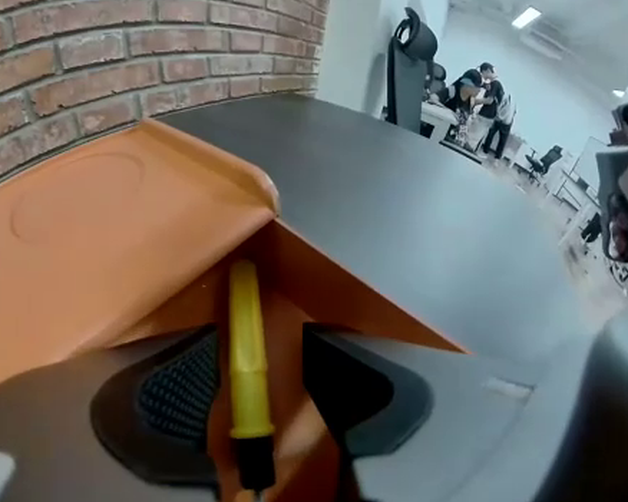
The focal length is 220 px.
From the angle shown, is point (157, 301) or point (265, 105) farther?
point (265, 105)

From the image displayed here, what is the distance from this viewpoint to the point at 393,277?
193 mm

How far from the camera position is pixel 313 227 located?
0.688 feet

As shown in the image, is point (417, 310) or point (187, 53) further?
point (187, 53)

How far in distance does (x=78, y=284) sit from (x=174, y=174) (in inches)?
3.02

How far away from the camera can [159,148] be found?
0.362 ft

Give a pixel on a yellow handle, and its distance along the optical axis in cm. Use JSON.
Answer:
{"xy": [247, 356], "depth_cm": 9.1}

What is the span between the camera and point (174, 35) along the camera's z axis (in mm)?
231

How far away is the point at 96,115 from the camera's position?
0.669ft

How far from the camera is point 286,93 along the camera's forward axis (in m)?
0.59

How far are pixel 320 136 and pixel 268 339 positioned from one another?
1.179 feet

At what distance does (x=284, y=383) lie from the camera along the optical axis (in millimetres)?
119

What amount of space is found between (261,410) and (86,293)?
0.283 ft

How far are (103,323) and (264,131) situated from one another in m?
0.38

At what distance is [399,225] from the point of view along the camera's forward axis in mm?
243

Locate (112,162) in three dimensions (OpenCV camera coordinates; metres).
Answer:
(-0.127, -0.055, 0.092)

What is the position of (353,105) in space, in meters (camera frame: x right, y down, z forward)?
(0.182, -0.570, 0.763)

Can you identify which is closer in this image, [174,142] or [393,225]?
[174,142]
